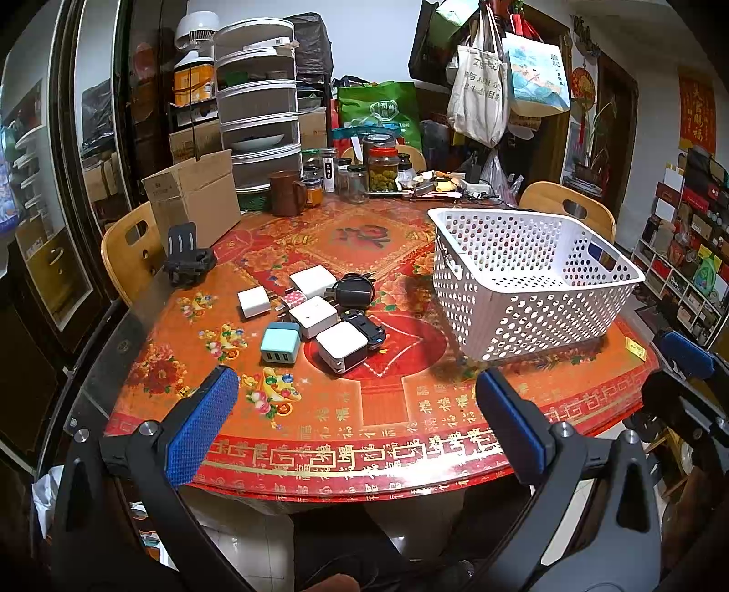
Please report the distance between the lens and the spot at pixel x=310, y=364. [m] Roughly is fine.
about 0.33 m

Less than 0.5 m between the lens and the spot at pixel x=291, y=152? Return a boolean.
false

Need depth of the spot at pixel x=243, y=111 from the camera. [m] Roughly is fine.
about 0.61 m

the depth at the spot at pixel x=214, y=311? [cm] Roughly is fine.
about 41 cm

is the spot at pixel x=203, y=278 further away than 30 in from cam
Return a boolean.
false

